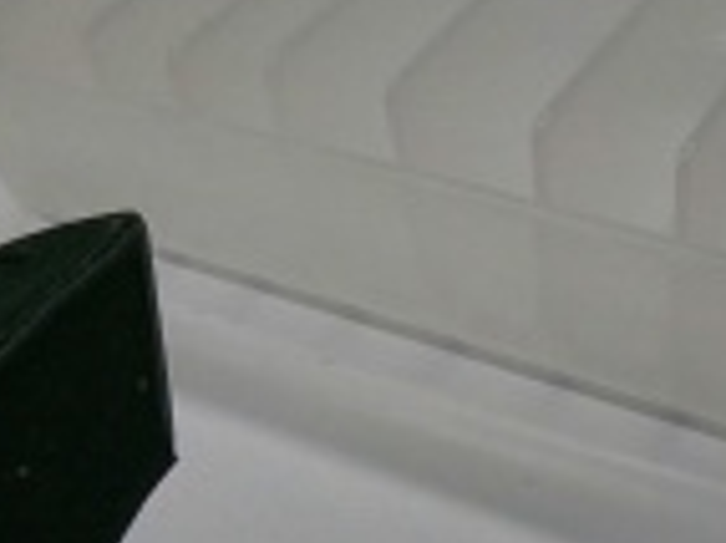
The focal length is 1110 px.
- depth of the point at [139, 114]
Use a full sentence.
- The range from the camera to the point at [139, 114] is 22.2 centimeters.
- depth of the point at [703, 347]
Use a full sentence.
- The range from the camera to the point at [703, 347] is 17.9 centimeters.
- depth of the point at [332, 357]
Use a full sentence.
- The range from the camera to the point at [332, 357] is 23.7 centimeters.
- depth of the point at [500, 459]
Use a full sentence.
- The range from the camera to the point at [500, 459] is 20.9 centimeters.
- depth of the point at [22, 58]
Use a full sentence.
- The range from the camera to the point at [22, 58] is 24.9 centimeters.
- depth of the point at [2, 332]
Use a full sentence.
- The range from the camera to the point at [2, 332] is 7.5 centimeters.
